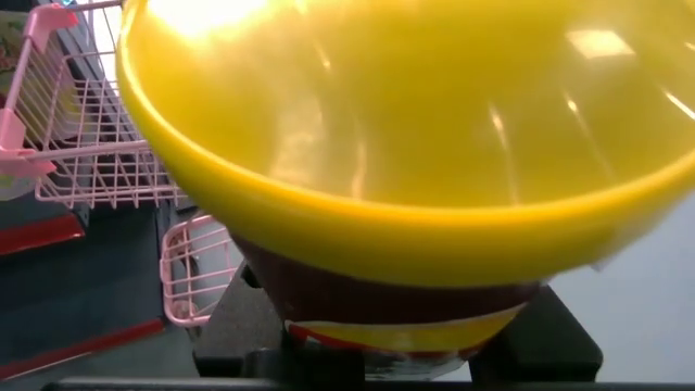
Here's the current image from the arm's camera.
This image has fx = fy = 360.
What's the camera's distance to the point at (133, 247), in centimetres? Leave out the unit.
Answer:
95.7
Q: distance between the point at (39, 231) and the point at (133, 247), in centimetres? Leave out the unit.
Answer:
40.6
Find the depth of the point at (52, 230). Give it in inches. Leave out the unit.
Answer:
22.5
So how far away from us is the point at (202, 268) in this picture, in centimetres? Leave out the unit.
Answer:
101.2
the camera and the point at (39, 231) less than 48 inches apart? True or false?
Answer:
True
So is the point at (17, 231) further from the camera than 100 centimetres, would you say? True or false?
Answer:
False
